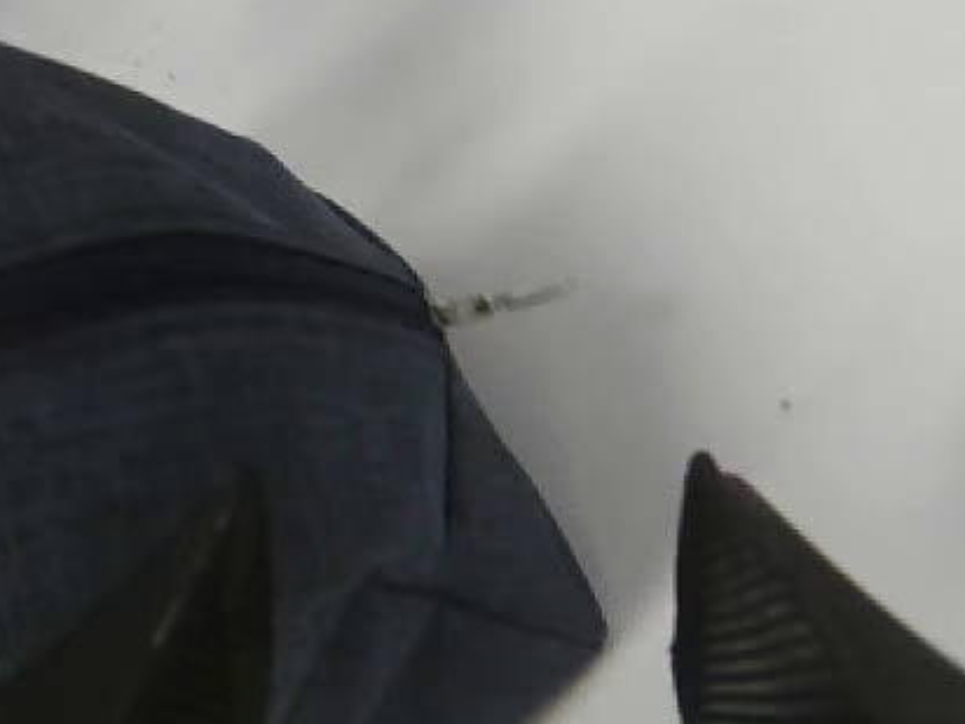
Fingertips to the bag located at 151,572, what's the distance? Roughly is fine. Don't use digits.
Answer:
four centimetres
How far should the end effector advance along its axis to be level with the zipper slider? Roughly is fine. Don't use digits.
Answer:
nineteen centimetres
